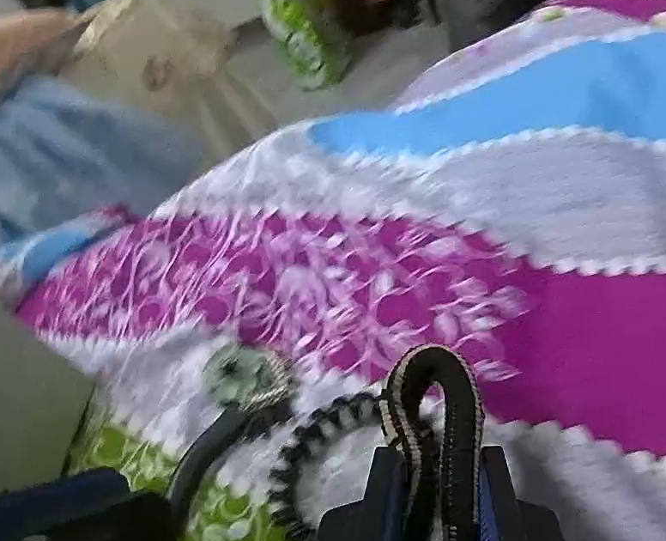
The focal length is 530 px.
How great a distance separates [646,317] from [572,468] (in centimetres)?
5.1

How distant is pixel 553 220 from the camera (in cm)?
16.9

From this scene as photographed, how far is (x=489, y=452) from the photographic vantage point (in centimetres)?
10.6

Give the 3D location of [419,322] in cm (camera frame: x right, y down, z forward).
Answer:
(2.8, 1.7, 16.9)

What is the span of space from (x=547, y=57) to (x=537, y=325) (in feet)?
0.444

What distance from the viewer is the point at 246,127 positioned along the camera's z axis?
34.20 inches

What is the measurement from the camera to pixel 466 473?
0.103 m

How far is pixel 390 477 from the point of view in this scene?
0.103m

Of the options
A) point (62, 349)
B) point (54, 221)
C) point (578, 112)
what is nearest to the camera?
point (578, 112)

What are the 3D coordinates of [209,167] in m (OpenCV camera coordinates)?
(-0.172, -0.141, 0.705)

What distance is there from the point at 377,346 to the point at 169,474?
0.089 m

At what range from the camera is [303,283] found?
20.3cm

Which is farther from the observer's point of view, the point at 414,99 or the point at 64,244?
the point at 64,244

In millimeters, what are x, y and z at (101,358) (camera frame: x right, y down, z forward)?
(-116, 40, 241)

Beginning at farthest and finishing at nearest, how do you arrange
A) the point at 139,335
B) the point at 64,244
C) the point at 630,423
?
the point at 64,244 → the point at 139,335 → the point at 630,423

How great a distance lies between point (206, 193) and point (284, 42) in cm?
122.6

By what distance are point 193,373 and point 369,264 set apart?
8.0 centimetres

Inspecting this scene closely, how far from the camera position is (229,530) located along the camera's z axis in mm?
154

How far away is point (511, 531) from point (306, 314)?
12.6 cm

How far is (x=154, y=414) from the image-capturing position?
7.62 inches

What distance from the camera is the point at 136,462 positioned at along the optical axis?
0.593 ft

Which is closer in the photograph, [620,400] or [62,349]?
[620,400]
